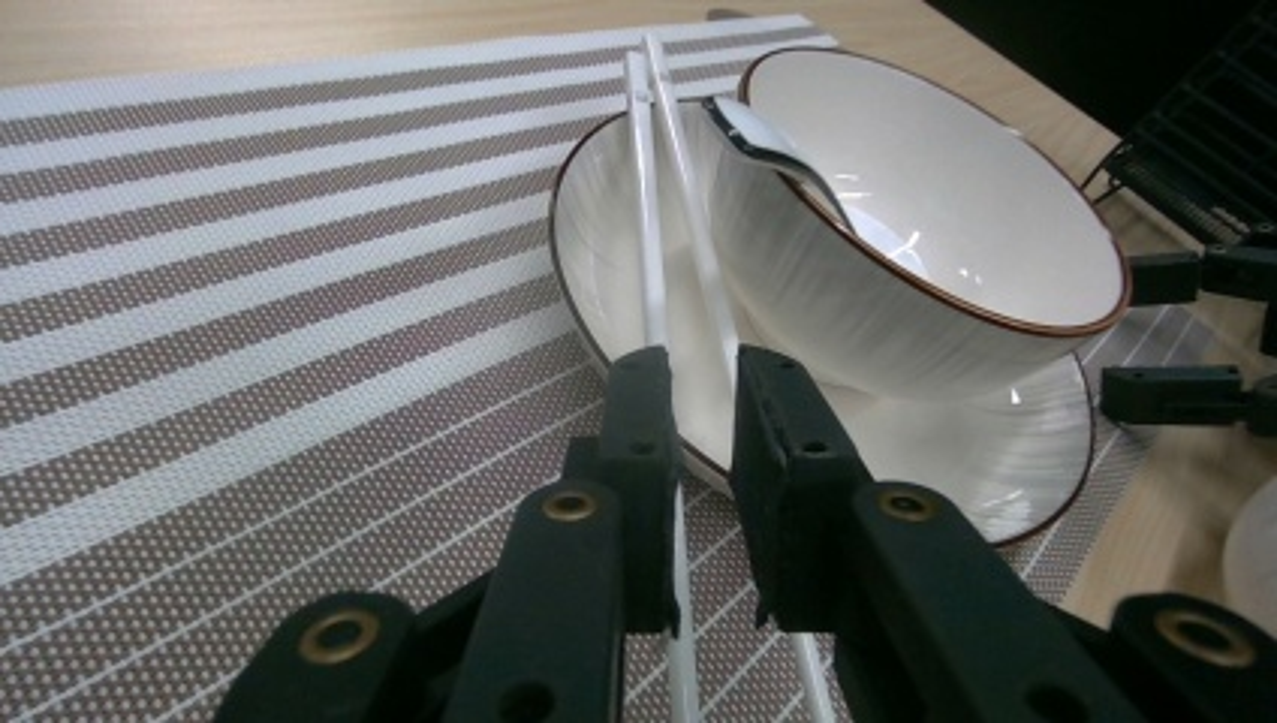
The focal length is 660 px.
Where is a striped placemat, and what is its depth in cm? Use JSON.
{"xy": [299, 378], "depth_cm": 16.2}
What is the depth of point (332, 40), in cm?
25.3
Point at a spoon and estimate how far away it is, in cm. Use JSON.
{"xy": [757, 137], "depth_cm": 12.5}
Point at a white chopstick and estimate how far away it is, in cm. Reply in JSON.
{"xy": [667, 100], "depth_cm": 21.4}
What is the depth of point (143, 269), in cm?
16.7
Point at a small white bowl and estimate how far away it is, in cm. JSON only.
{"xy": [929, 305], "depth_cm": 13.8}
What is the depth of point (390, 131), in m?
0.229
